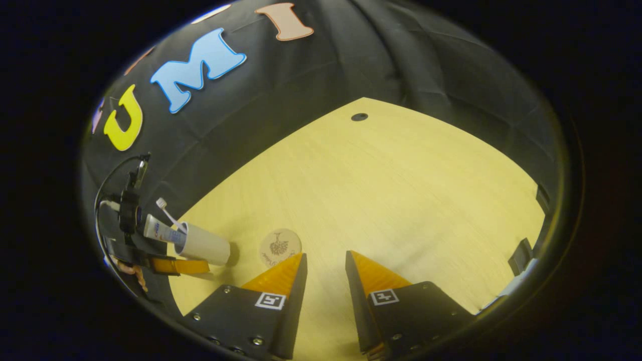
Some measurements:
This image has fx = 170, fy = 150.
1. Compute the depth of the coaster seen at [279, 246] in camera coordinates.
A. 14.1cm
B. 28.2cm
B
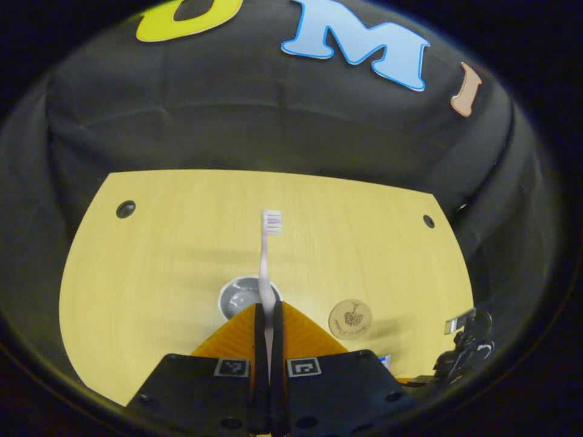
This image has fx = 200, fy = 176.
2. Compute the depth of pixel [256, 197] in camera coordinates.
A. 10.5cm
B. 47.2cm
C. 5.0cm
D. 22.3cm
B
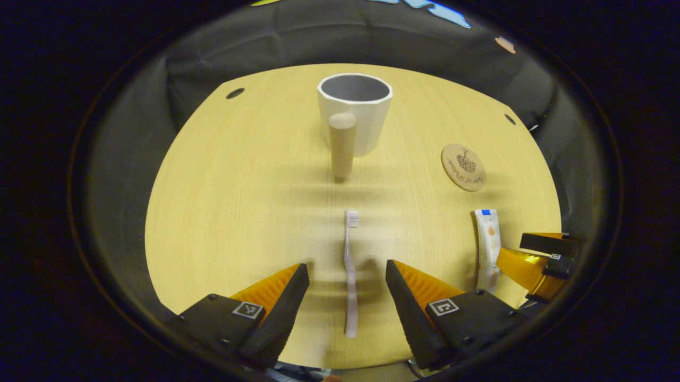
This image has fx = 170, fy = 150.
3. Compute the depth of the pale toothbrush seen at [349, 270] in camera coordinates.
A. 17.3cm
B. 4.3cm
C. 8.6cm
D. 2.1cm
A
